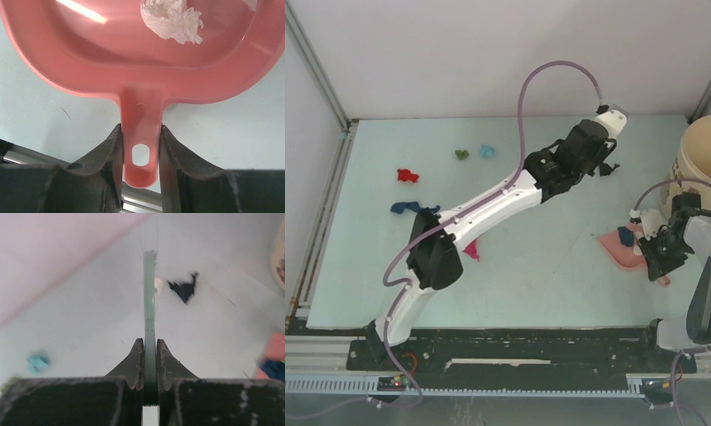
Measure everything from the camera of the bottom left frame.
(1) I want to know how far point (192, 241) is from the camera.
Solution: roughly 0.436 m
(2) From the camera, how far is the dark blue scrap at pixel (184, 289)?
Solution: roughly 0.396 m
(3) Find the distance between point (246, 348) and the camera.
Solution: roughly 0.340 m
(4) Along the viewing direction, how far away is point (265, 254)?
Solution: roughly 0.379 m
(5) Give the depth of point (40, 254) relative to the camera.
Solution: roughly 0.429 m
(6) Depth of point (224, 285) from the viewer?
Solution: roughly 0.385 m
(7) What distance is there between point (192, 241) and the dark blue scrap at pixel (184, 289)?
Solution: roughly 0.129 m
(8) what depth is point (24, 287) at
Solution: roughly 0.470 m
